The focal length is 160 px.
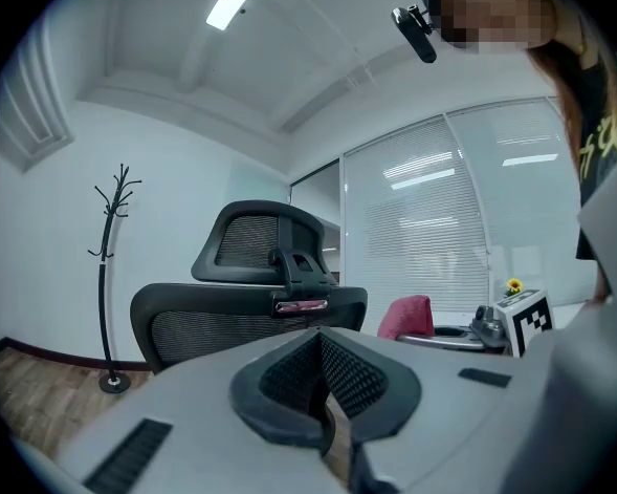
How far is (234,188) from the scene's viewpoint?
1.689m

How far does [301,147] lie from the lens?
2.196 m

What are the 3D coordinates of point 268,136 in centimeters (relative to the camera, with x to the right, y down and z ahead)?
(-64.0, -173.2, 217.0)

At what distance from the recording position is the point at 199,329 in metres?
0.196

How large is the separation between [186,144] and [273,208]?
6.324 feet

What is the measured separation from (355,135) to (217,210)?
171.7cm

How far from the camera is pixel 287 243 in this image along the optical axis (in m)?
0.342

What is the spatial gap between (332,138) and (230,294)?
7.045 ft

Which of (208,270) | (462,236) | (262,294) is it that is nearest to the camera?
(262,294)

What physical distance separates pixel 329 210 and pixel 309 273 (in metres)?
1.564

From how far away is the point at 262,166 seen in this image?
78.77 inches

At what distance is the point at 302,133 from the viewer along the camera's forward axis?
7.397 ft

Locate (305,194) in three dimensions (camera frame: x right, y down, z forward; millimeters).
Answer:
(-45, -700, 2049)

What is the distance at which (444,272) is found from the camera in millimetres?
840

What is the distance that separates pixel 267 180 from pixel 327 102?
5.084 feet

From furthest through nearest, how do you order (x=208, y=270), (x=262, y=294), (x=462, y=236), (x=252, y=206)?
(x=462, y=236) > (x=252, y=206) > (x=208, y=270) > (x=262, y=294)

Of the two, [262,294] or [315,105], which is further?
[315,105]

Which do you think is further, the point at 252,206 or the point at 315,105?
the point at 315,105

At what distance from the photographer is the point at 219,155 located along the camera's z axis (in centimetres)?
159.7

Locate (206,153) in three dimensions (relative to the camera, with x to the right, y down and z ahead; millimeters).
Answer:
(-1171, -1063, 1492)

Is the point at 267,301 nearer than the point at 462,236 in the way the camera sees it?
Yes

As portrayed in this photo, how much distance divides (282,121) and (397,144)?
1889 millimetres

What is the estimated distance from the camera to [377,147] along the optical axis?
52.06 inches
